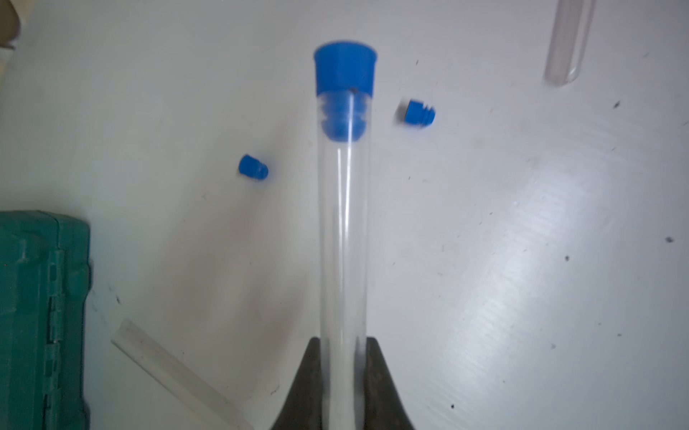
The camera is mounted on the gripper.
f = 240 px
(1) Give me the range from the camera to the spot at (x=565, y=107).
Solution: About 16.8 centimeters
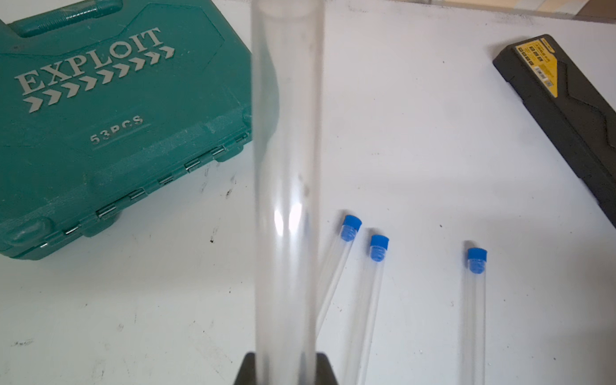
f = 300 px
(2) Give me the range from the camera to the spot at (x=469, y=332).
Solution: About 27.6 centimeters
